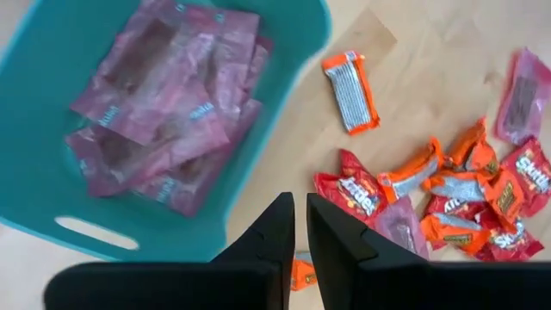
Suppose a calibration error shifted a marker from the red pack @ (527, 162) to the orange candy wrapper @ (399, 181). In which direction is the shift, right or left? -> Left
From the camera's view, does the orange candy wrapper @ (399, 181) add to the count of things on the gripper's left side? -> No
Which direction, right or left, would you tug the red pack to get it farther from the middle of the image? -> Right
